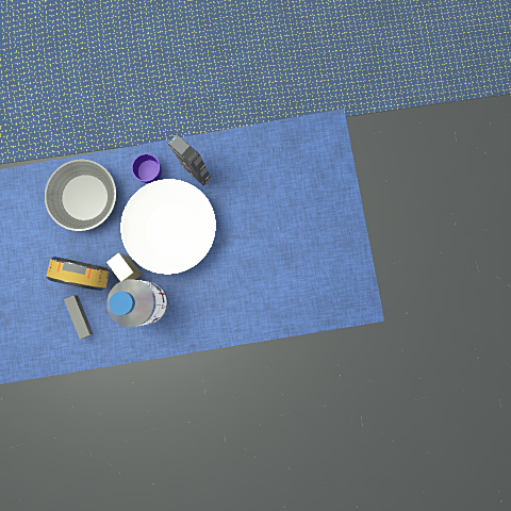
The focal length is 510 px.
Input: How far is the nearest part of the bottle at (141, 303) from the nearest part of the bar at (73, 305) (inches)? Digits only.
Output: 2.5
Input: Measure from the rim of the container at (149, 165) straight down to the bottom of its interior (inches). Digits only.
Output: 0.9
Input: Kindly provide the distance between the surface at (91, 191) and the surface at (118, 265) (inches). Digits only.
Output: 5.7
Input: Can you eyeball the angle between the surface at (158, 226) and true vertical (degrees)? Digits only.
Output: 90
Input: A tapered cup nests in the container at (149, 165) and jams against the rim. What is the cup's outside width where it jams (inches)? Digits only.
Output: 1.6
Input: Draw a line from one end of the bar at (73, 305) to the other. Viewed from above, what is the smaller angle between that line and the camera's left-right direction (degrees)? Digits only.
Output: 66
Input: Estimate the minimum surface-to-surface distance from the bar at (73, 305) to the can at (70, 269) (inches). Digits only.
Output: 0.7
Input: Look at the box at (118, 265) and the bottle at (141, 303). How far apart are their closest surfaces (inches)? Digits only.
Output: 0.3
